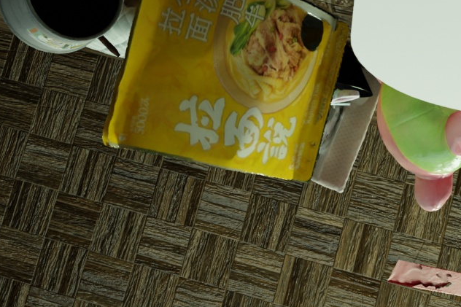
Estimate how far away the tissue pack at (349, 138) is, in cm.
97.0
